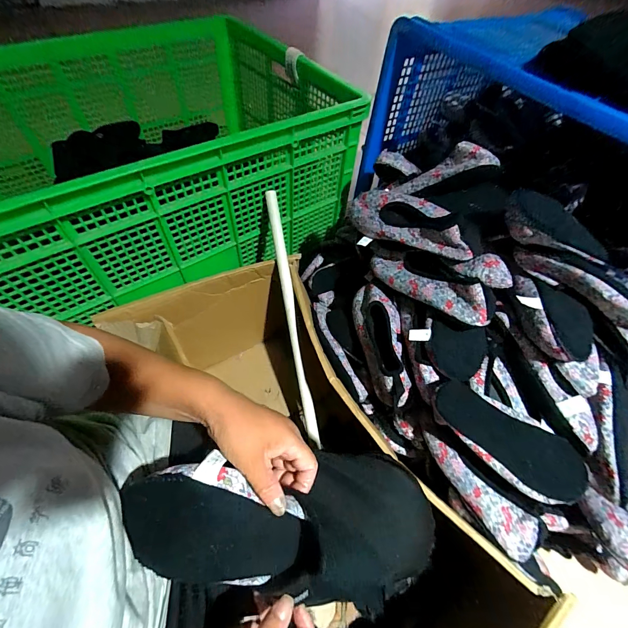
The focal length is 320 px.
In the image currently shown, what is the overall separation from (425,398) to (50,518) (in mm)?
487

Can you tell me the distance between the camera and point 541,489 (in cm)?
47.6

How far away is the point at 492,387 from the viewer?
529 millimetres

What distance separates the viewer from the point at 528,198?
501 millimetres

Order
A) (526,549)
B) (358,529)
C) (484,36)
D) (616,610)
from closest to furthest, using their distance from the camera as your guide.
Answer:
(358,529)
(526,549)
(484,36)
(616,610)

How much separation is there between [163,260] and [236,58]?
69.9cm

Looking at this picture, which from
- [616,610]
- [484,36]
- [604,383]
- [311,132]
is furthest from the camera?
[616,610]

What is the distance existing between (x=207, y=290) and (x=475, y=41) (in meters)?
0.823

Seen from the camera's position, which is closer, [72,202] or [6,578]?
[6,578]

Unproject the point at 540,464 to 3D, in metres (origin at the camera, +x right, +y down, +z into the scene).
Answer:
(0.344, 0.227, 0.490)

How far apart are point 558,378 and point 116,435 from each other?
628 millimetres

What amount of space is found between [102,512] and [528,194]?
64.8cm

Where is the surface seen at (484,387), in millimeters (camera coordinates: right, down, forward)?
(280, 121, 529)

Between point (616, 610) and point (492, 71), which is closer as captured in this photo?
point (492, 71)

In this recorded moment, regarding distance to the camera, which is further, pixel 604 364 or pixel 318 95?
pixel 318 95

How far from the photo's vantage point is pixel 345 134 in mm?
732

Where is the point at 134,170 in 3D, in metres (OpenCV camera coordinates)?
(-0.282, -0.224, 0.507)

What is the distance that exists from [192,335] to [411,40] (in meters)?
0.776

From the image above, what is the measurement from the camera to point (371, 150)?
804 mm

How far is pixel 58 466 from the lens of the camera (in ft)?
0.762

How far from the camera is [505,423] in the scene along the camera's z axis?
495mm

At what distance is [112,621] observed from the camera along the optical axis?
234 mm

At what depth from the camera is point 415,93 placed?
0.744 m
